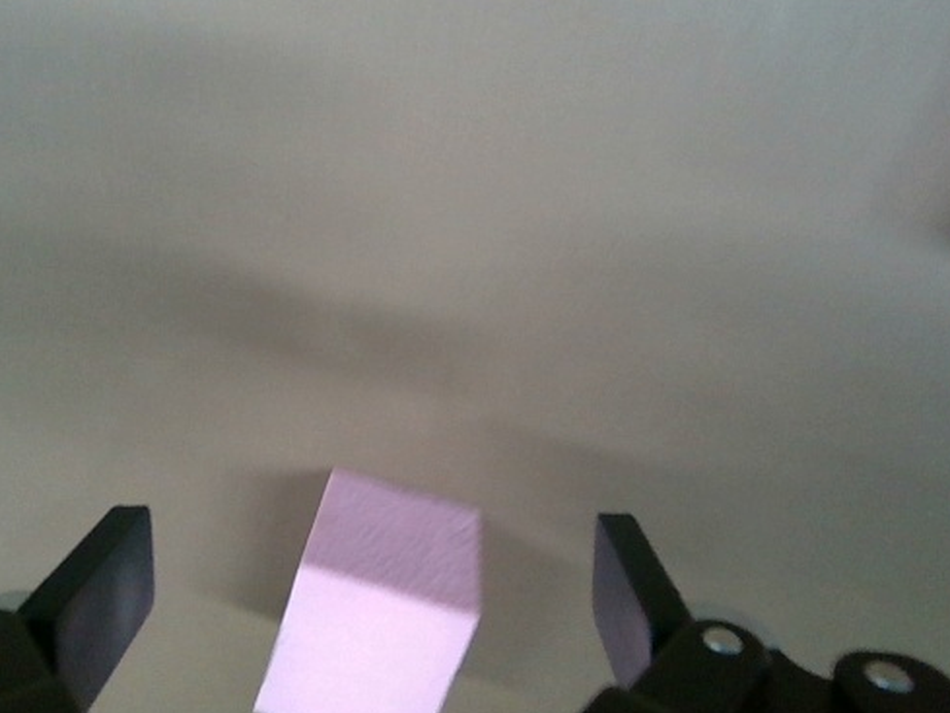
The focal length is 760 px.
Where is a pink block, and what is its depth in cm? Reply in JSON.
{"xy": [377, 618], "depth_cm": 23.5}
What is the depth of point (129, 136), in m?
0.253
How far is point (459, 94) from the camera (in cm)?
23.7
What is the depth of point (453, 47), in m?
0.233
